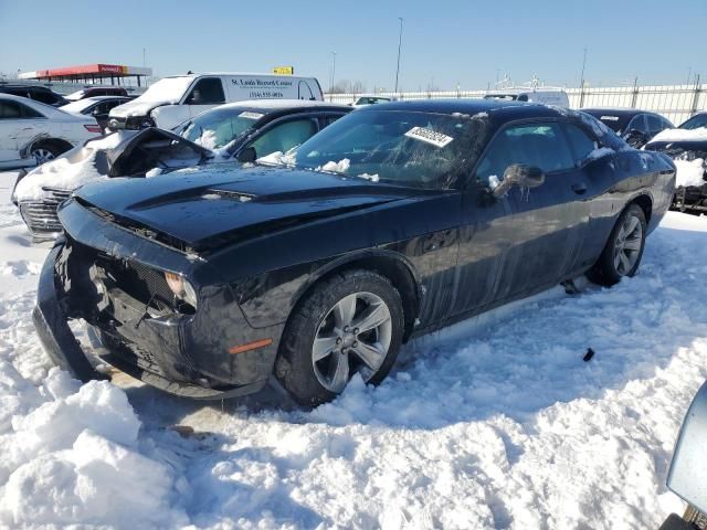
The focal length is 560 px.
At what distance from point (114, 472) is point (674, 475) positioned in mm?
1805

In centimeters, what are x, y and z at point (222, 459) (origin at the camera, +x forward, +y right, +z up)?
(231, -54, -80)

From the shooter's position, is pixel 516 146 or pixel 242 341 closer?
pixel 242 341

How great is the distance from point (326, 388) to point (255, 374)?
41 cm

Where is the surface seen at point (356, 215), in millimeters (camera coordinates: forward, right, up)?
(2760, 14, 241)

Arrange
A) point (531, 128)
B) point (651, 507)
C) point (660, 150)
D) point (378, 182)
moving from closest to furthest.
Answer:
point (651, 507), point (378, 182), point (531, 128), point (660, 150)

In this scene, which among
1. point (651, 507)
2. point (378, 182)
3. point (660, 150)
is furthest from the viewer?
point (660, 150)

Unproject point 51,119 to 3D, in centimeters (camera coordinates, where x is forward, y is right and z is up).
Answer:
(1105, -592, 285)

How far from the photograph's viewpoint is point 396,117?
3912 millimetres

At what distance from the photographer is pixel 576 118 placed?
4379 millimetres

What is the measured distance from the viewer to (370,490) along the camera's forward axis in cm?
218

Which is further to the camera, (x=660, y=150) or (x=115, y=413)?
(x=660, y=150)

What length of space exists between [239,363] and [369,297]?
0.75 metres

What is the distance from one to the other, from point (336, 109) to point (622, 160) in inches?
139

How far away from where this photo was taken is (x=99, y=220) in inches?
109

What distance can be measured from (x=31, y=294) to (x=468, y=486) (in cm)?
332

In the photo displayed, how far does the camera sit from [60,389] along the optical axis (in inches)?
101

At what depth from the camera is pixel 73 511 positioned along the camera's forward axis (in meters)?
1.84

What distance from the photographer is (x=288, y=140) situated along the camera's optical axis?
6355 millimetres

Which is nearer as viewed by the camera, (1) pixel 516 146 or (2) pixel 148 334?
(2) pixel 148 334

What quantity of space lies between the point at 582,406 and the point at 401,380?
925 millimetres

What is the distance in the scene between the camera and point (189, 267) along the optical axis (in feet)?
7.38

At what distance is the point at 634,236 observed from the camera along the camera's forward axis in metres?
4.84
